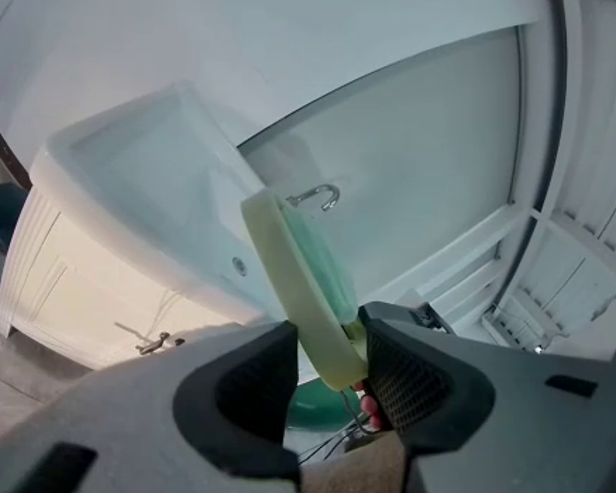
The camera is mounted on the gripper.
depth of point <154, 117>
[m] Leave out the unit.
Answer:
0.338
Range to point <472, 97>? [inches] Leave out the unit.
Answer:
31.3
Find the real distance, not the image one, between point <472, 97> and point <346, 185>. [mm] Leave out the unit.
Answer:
904
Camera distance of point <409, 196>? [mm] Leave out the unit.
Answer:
1173
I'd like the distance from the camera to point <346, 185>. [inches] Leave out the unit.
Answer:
39.9
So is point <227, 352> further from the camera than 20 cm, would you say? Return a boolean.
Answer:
false
